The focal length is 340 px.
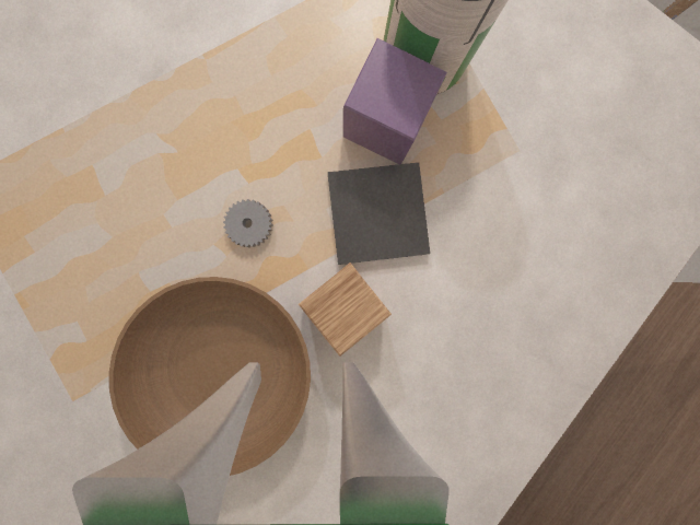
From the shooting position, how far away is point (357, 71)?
0.293 m

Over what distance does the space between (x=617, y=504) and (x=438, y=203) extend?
1.719 ft

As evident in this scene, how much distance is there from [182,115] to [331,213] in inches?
5.95

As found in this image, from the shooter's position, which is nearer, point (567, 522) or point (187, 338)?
point (187, 338)

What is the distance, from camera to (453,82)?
11.07 inches

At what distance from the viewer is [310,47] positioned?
0.292m

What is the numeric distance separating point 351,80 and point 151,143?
17.8 cm

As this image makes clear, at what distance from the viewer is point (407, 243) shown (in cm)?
28.2

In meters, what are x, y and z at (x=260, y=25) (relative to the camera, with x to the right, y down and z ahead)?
(-0.076, -0.203, 0.292)

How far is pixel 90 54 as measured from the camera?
287mm

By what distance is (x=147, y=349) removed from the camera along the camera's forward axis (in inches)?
10.39

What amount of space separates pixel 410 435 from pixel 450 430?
0.110 ft

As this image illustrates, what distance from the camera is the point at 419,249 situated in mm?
282

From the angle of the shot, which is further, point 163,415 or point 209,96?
point 209,96

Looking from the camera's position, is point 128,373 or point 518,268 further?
point 518,268

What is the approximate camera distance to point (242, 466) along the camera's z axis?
0.246 m

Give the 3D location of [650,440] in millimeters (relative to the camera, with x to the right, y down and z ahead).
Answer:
(436, 258, 495)
